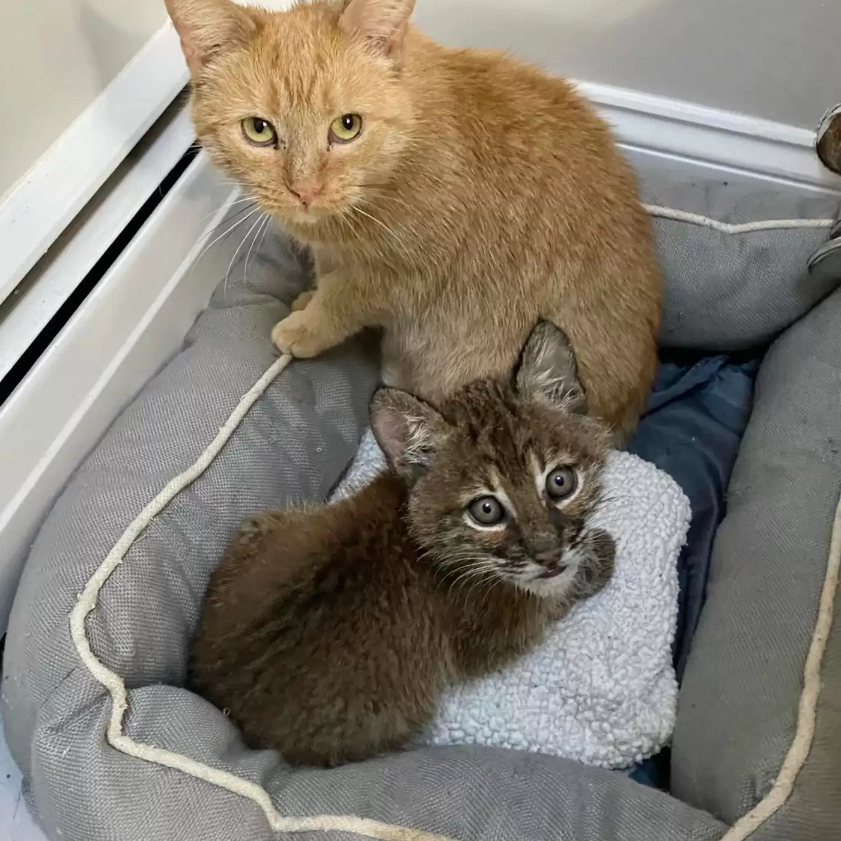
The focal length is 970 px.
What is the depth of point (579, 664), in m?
0.459
